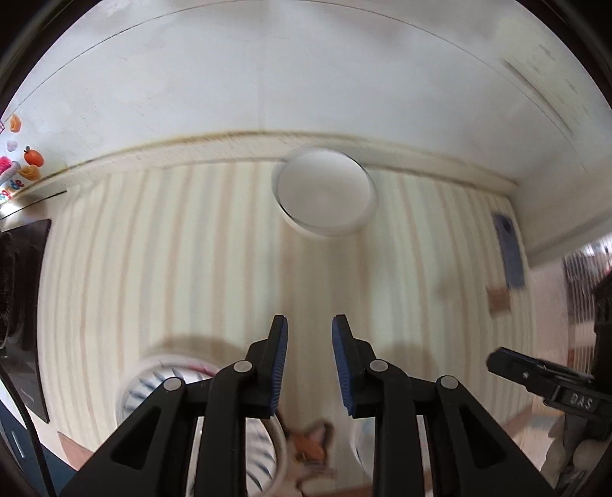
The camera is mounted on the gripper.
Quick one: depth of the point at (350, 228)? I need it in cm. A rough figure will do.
30 cm
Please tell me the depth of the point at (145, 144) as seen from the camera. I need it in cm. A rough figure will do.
27 cm
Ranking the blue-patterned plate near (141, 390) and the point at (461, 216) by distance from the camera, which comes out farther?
the point at (461, 216)
